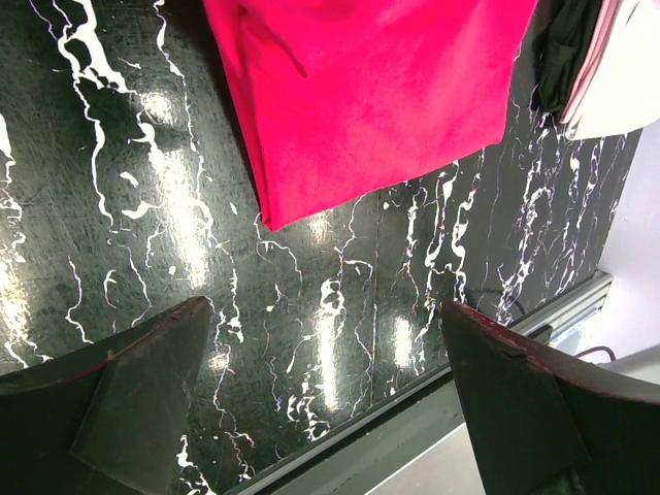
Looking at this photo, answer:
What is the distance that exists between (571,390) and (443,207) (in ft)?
1.16

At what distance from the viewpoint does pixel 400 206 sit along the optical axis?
14.71 inches

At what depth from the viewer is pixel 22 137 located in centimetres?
20.2

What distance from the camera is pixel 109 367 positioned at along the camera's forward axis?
0.08 meters

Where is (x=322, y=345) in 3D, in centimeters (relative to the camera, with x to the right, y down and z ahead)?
(-0.9, 9.2, 39.0)

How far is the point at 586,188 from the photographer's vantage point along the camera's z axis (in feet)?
1.87

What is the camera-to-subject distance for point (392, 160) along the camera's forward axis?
0.31 meters

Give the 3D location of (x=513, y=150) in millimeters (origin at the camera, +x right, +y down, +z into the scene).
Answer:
(198, -111, 437)

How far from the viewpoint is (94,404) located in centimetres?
7.6

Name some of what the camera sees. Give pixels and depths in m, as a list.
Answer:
- pink shirt (371, 93): 0.268 m

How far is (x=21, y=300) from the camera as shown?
23.0cm

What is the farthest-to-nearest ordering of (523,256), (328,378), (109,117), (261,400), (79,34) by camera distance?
1. (523,256)
2. (328,378)
3. (261,400)
4. (109,117)
5. (79,34)

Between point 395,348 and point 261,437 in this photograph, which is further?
point 395,348

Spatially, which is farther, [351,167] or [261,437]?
[261,437]

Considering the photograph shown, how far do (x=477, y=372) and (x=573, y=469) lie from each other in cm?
4.3

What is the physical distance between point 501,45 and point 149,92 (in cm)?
25.5

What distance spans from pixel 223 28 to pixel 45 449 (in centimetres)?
21.4

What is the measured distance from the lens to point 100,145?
22.3cm
